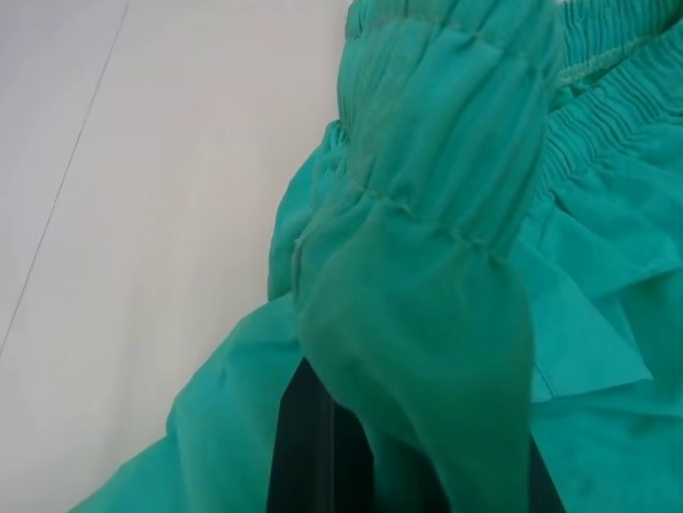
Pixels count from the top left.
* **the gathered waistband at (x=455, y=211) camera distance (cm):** 6.3
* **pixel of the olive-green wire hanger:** no olive-green wire hanger in view
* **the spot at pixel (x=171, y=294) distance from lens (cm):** 21.2
